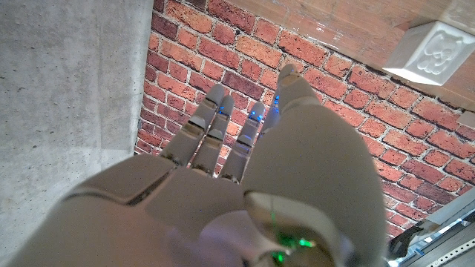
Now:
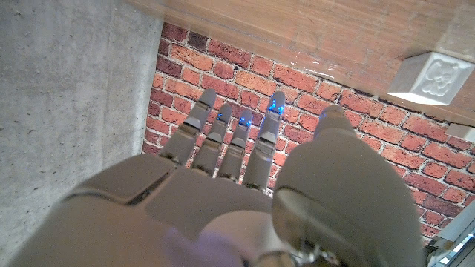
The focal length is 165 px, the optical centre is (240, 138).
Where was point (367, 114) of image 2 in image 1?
[375, 95]
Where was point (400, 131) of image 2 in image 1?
[408, 116]
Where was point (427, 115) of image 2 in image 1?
[441, 100]
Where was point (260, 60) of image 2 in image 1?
[265, 24]
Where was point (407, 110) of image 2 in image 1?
[421, 93]
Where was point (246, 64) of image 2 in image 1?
[249, 28]
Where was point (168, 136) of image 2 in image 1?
[164, 104]
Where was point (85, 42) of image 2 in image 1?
out of view
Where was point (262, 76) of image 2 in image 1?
[266, 44]
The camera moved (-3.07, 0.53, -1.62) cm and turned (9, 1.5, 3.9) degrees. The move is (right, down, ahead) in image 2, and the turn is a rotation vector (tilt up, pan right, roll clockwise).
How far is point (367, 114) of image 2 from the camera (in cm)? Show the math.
Same point in image 1: (375, 95)
Lens distortion: small
Without the rotation = (375, 95) rotated by (-9, -1.5, -3.9) degrees = (362, 114)
Shift in x = 362 − 367 = -5 px, too small to triangulate
Depth by eye ≈ 69.4 cm
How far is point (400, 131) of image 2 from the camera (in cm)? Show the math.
Same point in image 1: (408, 116)
Lens distortion: small
Without the rotation = (408, 116) rotated by (-9, -1.5, -3.9) degrees = (396, 131)
Shift in x = 396 − 400 = -4 px, too small to triangulate
Depth by eye ≈ 69.7 cm
